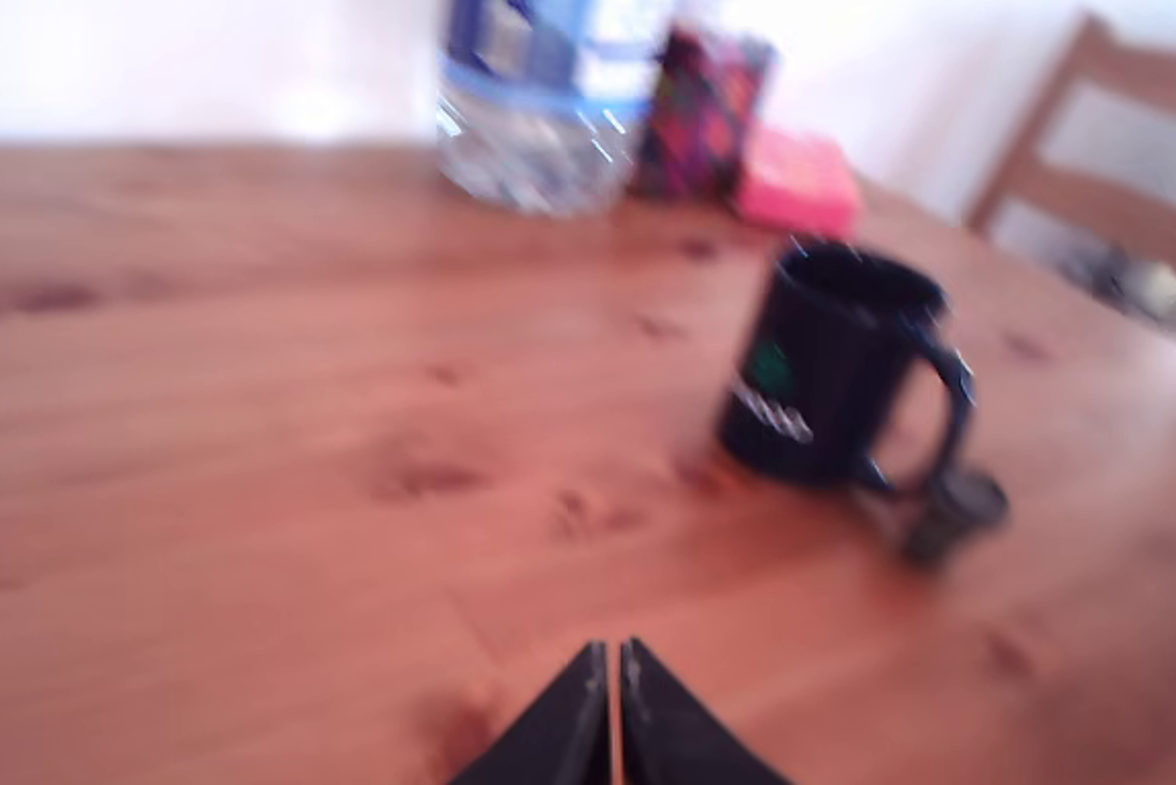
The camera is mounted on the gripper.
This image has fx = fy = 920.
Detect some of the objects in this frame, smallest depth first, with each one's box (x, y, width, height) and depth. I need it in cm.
- small dark cylindrical object: [901, 467, 109, 99]; 38.5 cm
- dark blue mug: [717, 242, 256, 252]; 39.9 cm
- pink box: [736, 125, 127, 113]; 73.1 cm

